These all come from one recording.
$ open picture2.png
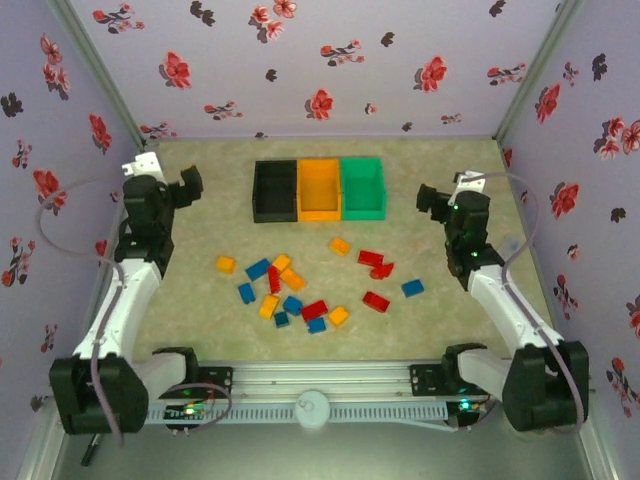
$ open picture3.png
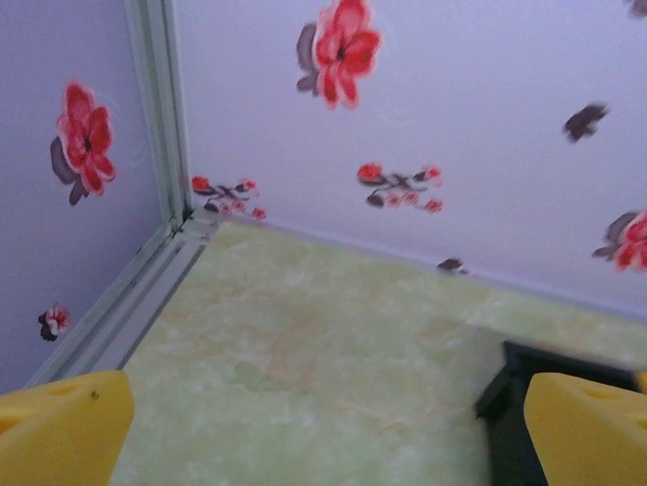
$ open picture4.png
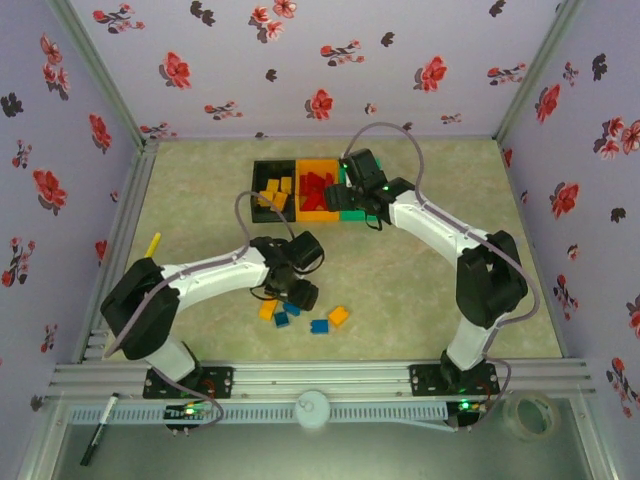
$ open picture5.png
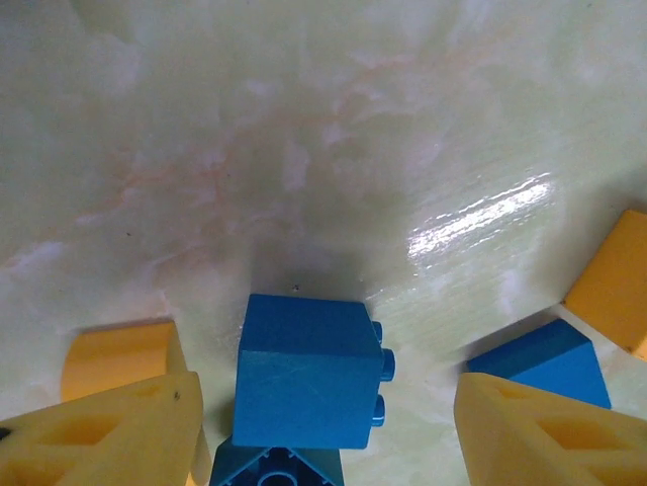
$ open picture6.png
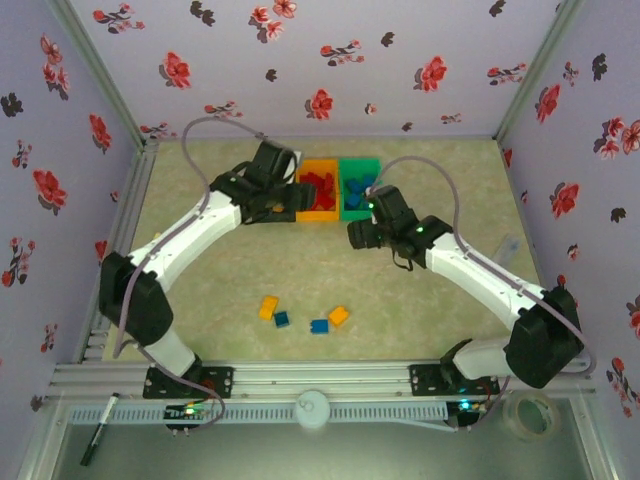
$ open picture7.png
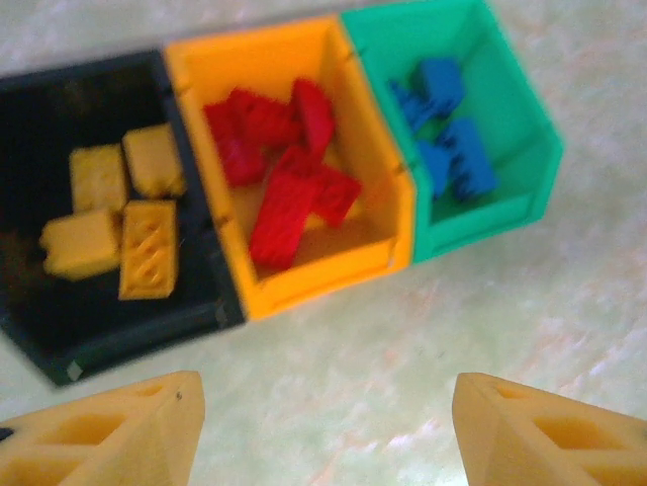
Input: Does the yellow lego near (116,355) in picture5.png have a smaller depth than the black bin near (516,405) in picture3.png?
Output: Yep.
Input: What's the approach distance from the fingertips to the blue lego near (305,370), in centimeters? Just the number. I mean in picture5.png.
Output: 0.6
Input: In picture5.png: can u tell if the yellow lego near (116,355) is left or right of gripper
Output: left
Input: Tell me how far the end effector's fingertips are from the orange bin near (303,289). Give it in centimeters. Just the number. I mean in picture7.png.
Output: 17.1
